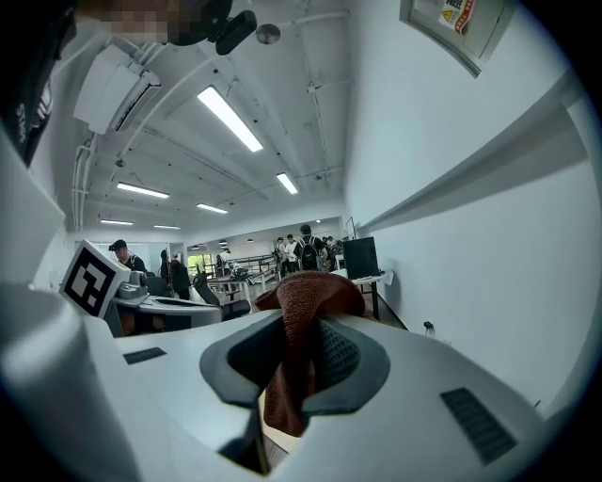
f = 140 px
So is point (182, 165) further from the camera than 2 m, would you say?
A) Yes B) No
A

